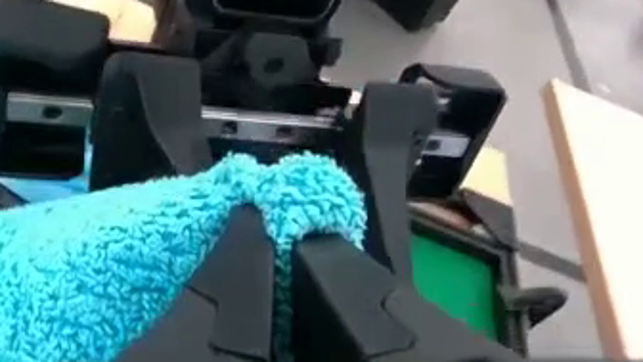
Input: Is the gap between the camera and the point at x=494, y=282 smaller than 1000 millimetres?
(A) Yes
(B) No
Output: A
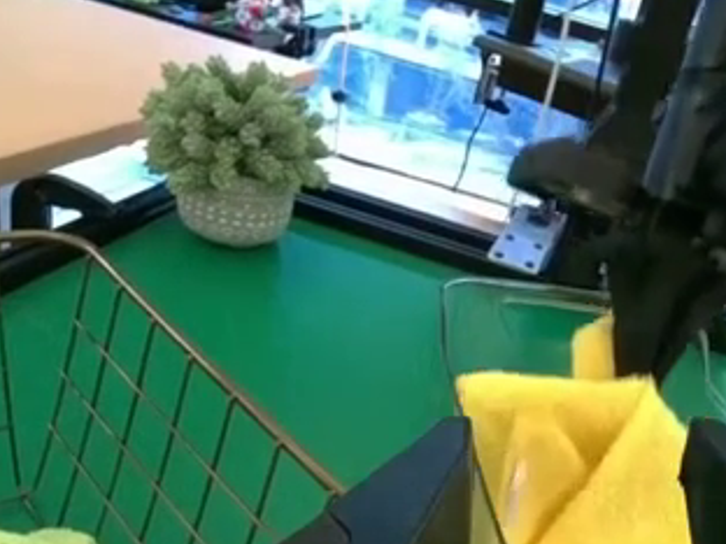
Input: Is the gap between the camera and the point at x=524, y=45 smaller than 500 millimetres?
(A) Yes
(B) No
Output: B
